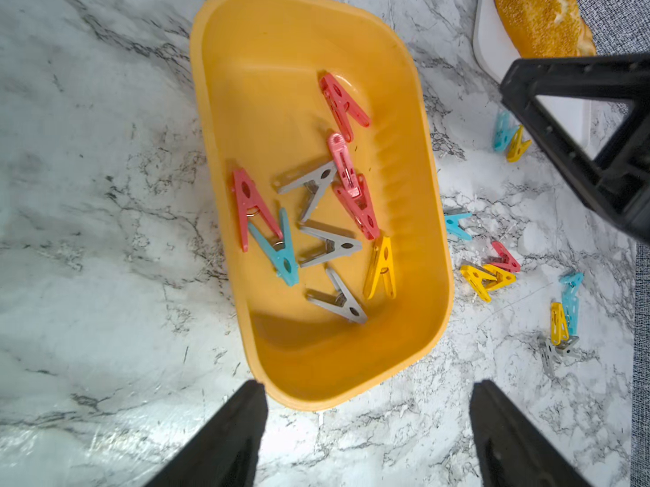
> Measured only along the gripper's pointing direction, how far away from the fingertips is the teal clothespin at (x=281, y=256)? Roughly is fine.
12 cm
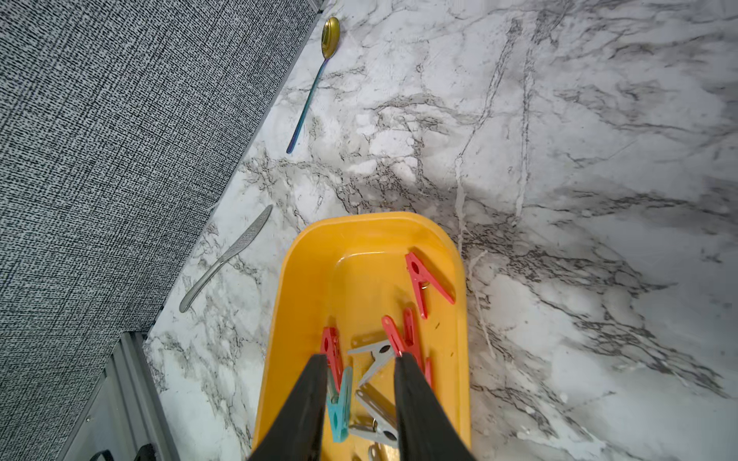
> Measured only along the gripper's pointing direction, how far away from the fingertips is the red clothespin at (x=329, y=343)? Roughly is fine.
12 cm
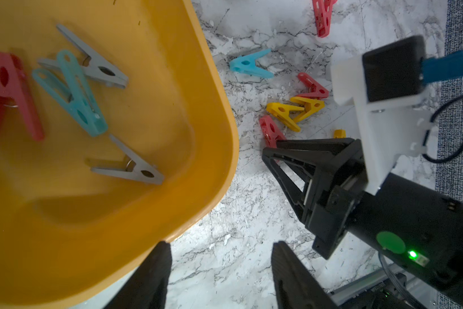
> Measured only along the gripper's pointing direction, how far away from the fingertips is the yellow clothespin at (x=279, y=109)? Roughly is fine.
16 cm
